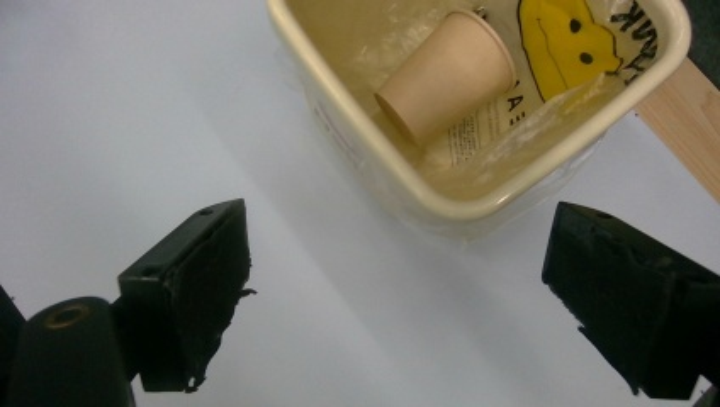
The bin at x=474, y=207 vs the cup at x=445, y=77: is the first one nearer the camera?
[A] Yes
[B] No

[A]

